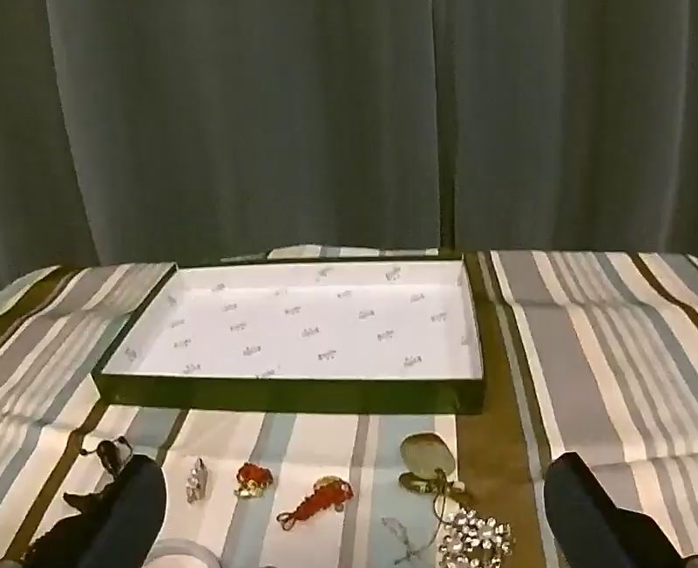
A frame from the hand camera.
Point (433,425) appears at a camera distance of 39.6 centimetres.
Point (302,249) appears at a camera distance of 69.0 centimetres.
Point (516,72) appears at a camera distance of 75.4 centimetres.
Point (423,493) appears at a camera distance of 33.9 centimetres.
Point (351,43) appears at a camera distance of 75.1 centimetres.
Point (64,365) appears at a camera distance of 50.2 centimetres.
